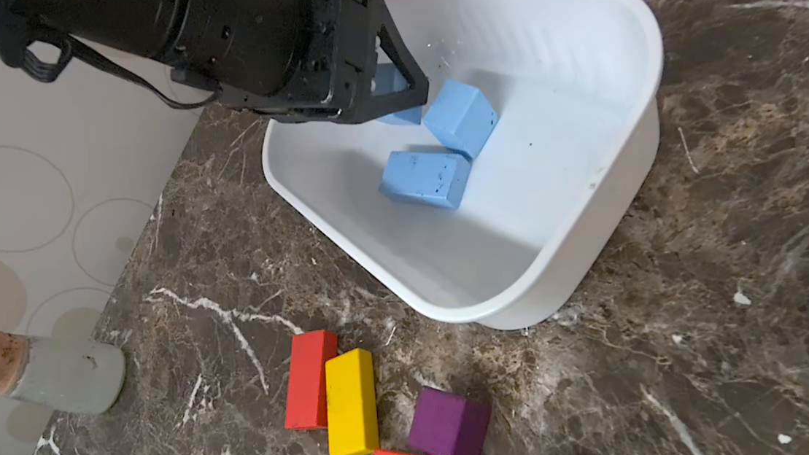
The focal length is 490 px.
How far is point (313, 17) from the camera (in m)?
0.233
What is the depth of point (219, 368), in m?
0.403
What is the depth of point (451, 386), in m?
0.283
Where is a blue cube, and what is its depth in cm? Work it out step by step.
Location: (459, 119)
Endpoints: (434, 100), (489, 136)
Size in the image = √((489 - 434)² + (136 - 100)²) = 66 px
Actual size ≈ 4.0 cm
Depth = focal length · actual size / size in the image = 490 · 4.0 / 66 = 29.7 cm
